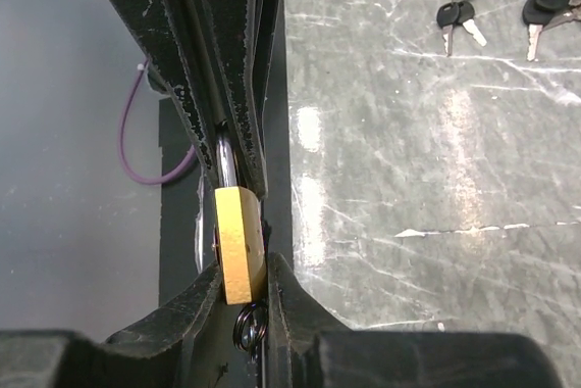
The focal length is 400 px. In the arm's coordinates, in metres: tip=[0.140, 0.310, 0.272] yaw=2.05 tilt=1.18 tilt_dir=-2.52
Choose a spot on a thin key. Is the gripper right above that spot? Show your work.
Thin key: at (467, 12)
Spot straight below the gripper: (351, 301)
Gap right in the image ≈ 0.135 m
Gap up in the image ≈ 0.280 m
Image right, in the arm's axes = (cos(yaw), sin(yaw)) = (cos(2.05), sin(2.05)) = (-0.461, 0.887)
Image up, in the arm's axes = (-sin(yaw), cos(yaw)) = (-0.887, -0.461)
Move = gap right × image right + gap up × image up = 0.135 × (-0.461, 0.887) + 0.280 × (-0.887, -0.461) = (-0.311, -0.009) m
New position = tip + move = (0.140, 0.310) + (-0.311, -0.009) = (-0.171, 0.301) m
Distance to move = √((-0.311)² + (-0.009)²) = 0.311 m
Lined up (within 0.02 m)? 0.311 ≥ 0.02, so no
